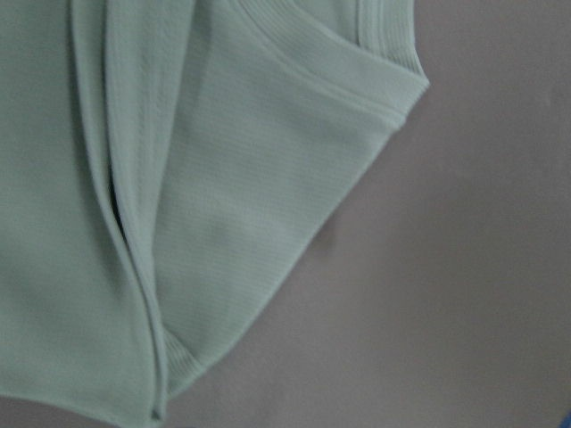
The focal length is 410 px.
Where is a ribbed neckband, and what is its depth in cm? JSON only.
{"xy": [359, 76], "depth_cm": 18.5}
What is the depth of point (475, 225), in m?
0.23
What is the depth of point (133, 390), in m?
0.19
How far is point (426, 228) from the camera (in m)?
0.22
